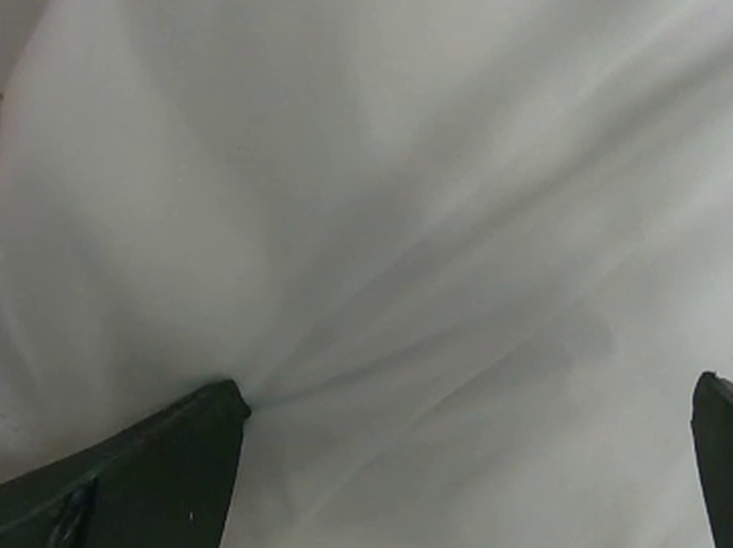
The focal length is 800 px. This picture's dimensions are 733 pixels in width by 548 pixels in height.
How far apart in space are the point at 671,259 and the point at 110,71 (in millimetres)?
114

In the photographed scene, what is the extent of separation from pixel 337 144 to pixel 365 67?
0.014m

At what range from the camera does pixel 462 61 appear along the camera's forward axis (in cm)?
14.1

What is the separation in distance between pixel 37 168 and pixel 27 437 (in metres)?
0.045

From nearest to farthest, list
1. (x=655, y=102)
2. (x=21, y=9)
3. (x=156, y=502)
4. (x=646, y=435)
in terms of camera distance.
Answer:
(x=156, y=502) → (x=21, y=9) → (x=655, y=102) → (x=646, y=435)

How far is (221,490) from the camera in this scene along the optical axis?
0.141 m

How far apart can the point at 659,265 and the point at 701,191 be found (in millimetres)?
18

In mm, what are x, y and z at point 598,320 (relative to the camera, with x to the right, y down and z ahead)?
(50, 10, 166)

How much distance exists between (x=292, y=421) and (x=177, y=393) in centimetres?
2.2

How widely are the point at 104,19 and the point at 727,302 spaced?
0.136m

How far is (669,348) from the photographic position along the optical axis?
171 mm

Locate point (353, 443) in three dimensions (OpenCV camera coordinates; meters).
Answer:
(-0.002, 0.034, 0.159)

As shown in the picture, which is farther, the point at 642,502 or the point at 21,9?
the point at 642,502

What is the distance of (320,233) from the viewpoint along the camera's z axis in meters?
0.141

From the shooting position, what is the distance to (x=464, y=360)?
160mm

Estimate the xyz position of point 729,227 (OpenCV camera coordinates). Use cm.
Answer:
(7.9, -1.0, 16.5)

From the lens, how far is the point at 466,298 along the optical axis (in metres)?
0.155

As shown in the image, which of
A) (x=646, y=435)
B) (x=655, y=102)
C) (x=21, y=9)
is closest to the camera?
(x=21, y=9)

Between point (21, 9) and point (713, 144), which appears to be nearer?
point (21, 9)

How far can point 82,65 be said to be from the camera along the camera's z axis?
12.8cm

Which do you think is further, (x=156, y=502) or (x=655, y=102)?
(x=655, y=102)

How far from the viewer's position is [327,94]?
0.443ft

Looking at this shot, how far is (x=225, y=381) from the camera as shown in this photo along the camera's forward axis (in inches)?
5.79
